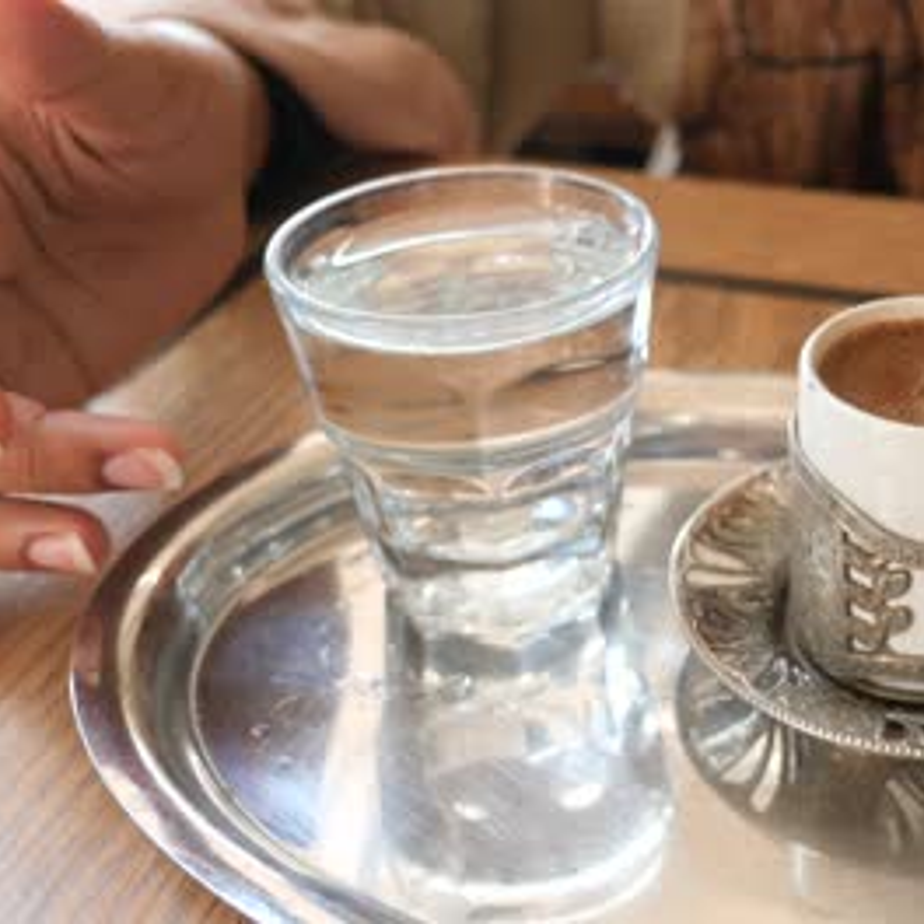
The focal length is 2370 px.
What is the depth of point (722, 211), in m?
0.682
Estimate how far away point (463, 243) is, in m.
0.550
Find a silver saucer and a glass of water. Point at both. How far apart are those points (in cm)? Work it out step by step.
Silver saucer: pixel (852, 719), depth ≈ 46.3 cm
Glass of water: pixel (477, 383), depth ≈ 49.0 cm
Difference across the image ≈ 10.1 cm
Depth difference = 49.0 - 46.3 = 2.7 cm
Distance = √(difference across the image² + depth difference²) = √(10.1² + 2.7²) = 10.5 cm
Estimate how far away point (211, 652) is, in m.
0.515
